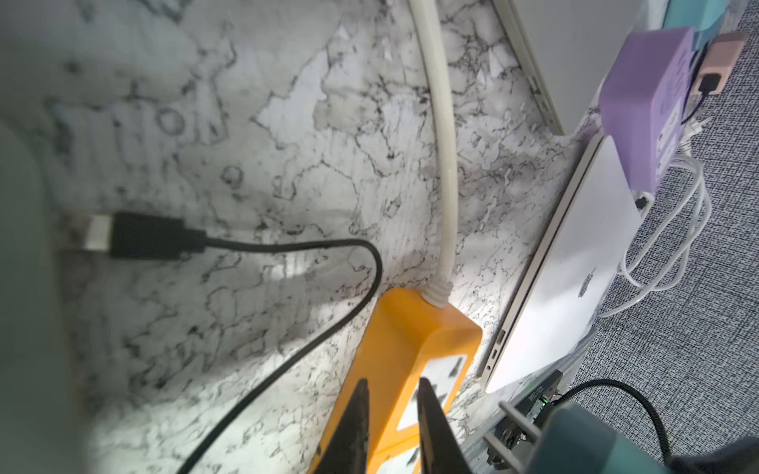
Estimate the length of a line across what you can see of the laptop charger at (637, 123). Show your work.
True size ≈ 12.9 cm
Opposite edges: (627, 183), (655, 30)
Apparent size = √((655 − 627)² + (183 − 30)²) = 156 px
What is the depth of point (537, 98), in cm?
13.3
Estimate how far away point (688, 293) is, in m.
0.483
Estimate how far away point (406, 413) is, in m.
0.109
